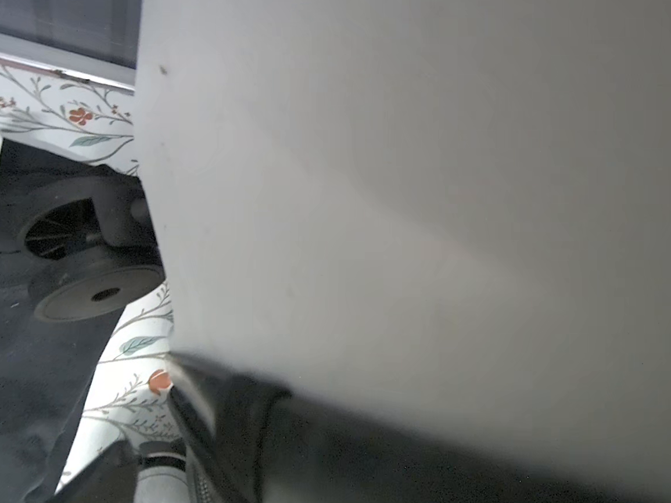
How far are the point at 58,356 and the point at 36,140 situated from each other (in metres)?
0.159

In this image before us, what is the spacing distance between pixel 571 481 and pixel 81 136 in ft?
1.211

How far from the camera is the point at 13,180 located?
256mm

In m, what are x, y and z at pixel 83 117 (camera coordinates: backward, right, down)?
(-0.316, -0.209, -0.105)

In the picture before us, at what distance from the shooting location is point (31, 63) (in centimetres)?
31.3

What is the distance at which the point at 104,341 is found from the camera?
269 millimetres

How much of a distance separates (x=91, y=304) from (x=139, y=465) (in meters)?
0.105

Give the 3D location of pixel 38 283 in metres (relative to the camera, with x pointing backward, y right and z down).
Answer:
(-0.216, -0.167, 0.017)

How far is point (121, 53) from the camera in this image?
0.357 metres

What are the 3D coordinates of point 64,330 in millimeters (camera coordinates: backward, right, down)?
(-249, -174, 47)

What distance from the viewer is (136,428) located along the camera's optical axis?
0.871 feet

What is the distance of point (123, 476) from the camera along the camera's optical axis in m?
0.089

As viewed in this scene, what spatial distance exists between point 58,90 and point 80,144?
5.0 cm

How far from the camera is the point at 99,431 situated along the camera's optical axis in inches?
10.04

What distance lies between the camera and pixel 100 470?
3.21 inches

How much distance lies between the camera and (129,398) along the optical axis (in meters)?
0.269

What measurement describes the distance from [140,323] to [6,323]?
0.078 meters
